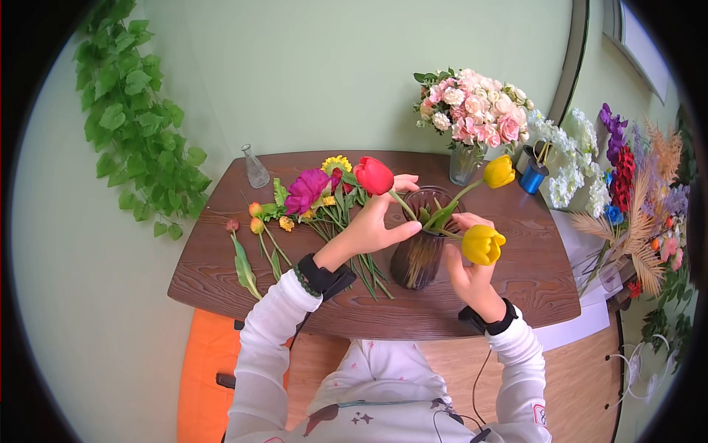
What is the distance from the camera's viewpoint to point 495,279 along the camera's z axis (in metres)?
0.458

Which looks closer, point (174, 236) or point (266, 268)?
point (266, 268)

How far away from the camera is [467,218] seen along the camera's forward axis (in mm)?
242

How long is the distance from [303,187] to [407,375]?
20.85 inches

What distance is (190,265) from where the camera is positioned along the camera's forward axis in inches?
20.33

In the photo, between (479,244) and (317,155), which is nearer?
(479,244)

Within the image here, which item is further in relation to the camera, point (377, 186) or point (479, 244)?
point (377, 186)

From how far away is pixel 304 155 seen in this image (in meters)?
0.747

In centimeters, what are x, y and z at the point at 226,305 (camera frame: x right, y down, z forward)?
(-31.3, 17.4, 45.2)

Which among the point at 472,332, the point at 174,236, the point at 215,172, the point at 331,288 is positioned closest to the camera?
the point at 331,288

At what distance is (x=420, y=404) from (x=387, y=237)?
0.257m

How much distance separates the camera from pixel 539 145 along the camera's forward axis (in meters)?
0.589

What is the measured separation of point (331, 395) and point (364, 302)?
0.276 m

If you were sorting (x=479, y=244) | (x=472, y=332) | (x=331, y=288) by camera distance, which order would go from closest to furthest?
(x=479, y=244) < (x=331, y=288) < (x=472, y=332)

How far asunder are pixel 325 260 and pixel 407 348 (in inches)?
15.42

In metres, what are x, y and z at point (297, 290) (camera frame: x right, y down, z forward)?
(-0.086, 0.083, 0.304)

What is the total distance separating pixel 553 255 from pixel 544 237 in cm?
6.3

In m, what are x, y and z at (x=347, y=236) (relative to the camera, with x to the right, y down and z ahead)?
(-0.015, 0.007, 0.309)

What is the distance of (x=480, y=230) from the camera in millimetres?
188

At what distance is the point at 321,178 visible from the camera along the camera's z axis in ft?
1.762

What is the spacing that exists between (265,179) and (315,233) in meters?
0.281

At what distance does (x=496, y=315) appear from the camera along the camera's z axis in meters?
0.273

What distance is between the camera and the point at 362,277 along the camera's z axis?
48.2 centimetres
